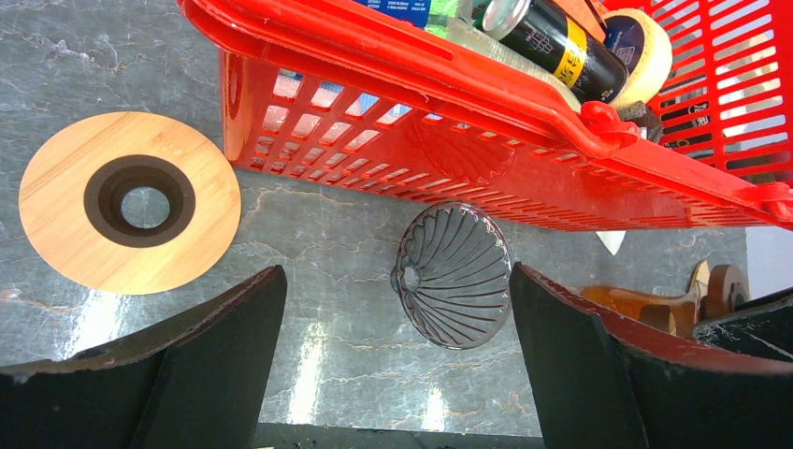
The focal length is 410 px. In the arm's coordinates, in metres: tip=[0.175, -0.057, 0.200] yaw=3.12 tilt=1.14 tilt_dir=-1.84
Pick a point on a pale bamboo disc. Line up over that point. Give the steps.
Pale bamboo disc: pixel (122, 152)
Going straight down, the gripper lands at: (280, 292)
Offset right in the image ≈ -0.111 m
Offset up in the image ≈ 0.085 m
Image right, in the arm's axes = (cos(yaw), sin(yaw)) = (cos(3.12), sin(3.12)) = (-1.000, 0.022)
Image up, in the arm's axes = (-sin(yaw), cos(yaw)) = (-0.022, -1.000)
Move = offset right × image right + offset up × image up = -0.111 × (-1.000, 0.022) + 0.085 × (-0.022, -1.000) = (0.109, -0.087) m
Goal = tip + move = (0.175, -0.057) + (0.109, -0.087) = (0.284, -0.144) m
Length of the move = √(0.109² + (-0.087)²) = 0.139 m
Lined up before the move (within 0.02 m)? 0.139 ≥ 0.02, so no
